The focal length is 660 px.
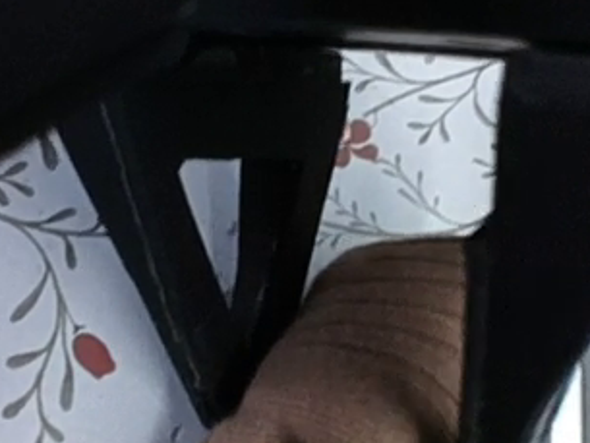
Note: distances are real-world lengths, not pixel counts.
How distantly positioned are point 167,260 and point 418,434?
0.045 metres

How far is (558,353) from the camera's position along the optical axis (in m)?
0.066

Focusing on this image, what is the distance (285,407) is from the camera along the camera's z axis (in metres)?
0.098

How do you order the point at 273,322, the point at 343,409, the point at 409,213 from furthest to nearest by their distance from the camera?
the point at 409,213, the point at 273,322, the point at 343,409

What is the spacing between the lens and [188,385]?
11.6 centimetres

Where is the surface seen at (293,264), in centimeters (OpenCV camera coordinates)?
(0.0, 0.8, 12.6)

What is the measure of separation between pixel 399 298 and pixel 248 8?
5.9 cm

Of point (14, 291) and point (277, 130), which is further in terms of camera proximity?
point (14, 291)

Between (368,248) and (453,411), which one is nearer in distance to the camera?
(453,411)

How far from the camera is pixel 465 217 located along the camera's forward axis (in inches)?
6.72

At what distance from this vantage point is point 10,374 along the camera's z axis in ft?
0.407

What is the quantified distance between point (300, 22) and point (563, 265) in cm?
3.6

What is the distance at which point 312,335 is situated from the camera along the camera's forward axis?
0.358 feet

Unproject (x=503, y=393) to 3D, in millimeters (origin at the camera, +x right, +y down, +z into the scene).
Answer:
(24, 21, 73)

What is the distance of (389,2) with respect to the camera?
0.060 m

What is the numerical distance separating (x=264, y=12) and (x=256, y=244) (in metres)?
0.063

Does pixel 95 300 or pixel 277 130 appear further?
pixel 95 300

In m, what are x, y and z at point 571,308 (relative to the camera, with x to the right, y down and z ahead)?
(0.028, 0.009, 0.062)

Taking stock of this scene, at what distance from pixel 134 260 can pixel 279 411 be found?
0.108 ft

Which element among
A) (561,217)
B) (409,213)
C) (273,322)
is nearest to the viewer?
(561,217)

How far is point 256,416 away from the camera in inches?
3.93

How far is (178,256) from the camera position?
10.0cm

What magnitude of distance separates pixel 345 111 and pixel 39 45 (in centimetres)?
10.3
